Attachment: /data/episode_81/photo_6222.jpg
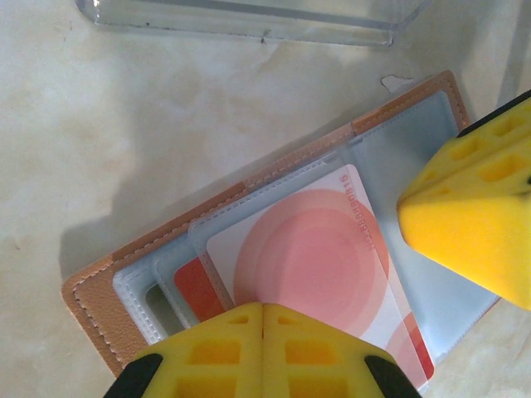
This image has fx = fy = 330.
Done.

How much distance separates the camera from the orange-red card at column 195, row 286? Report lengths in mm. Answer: 92 millimeters
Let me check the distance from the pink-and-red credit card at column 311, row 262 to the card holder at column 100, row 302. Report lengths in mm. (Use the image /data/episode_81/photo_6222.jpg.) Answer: 62 millimeters
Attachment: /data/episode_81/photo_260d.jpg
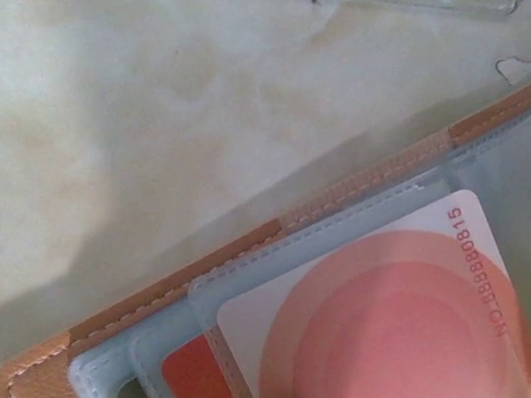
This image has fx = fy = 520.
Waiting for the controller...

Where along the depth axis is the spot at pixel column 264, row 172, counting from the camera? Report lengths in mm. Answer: 105 millimeters
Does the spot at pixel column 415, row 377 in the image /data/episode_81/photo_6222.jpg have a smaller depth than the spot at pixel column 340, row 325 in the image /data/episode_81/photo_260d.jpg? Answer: No
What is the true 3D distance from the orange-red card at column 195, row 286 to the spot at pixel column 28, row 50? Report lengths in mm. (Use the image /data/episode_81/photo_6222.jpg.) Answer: 74 millimeters
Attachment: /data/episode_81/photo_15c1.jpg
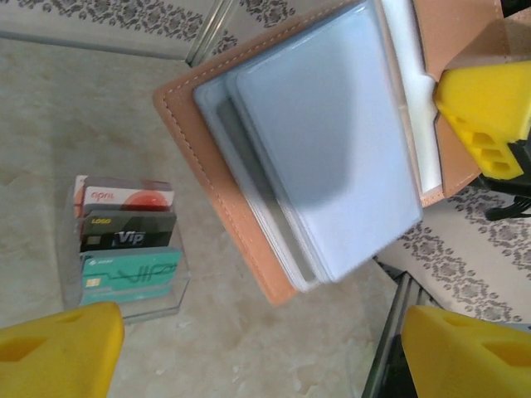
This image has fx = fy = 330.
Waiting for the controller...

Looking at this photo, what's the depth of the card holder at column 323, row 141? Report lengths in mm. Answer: 122 millimeters
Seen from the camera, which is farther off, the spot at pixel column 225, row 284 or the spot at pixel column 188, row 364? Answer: The spot at pixel column 225, row 284
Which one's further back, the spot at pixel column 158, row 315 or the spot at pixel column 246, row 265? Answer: The spot at pixel column 246, row 265
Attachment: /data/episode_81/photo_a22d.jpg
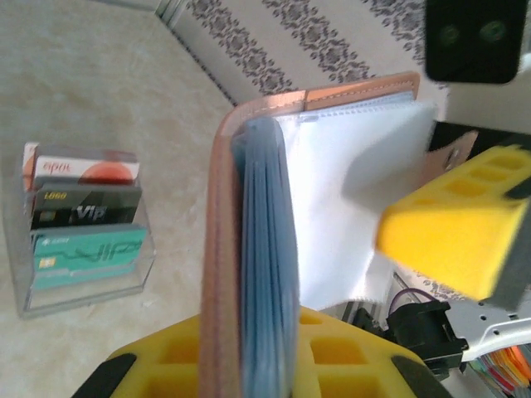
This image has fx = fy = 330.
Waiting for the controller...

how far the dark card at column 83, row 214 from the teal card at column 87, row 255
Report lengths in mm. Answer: 37 millimeters
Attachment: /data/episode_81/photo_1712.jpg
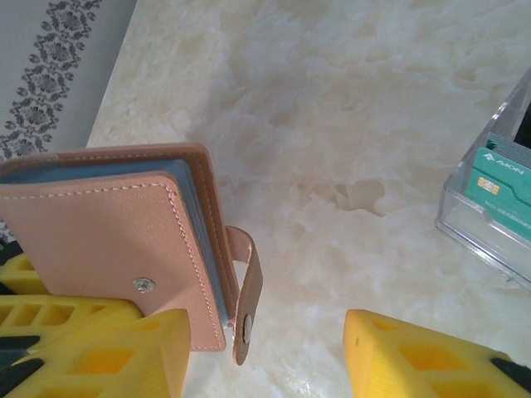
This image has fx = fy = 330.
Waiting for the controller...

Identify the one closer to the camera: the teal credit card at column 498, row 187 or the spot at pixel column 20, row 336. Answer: The spot at pixel column 20, row 336
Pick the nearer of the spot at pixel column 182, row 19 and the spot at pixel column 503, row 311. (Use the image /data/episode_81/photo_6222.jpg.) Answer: The spot at pixel column 182, row 19
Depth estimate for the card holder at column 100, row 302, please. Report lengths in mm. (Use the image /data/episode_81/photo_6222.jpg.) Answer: 88 millimeters
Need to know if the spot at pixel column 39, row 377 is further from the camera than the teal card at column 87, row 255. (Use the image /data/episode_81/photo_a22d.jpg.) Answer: No
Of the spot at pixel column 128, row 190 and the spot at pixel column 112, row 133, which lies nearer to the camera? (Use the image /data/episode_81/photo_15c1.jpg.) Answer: The spot at pixel column 128, row 190
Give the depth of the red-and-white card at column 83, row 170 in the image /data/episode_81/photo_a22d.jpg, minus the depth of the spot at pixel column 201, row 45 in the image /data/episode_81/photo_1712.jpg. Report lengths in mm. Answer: -140 millimeters
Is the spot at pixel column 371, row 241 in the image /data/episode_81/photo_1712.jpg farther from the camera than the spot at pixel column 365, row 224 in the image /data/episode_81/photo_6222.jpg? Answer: Yes
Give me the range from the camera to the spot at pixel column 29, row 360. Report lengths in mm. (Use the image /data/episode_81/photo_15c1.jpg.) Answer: 61 millimeters
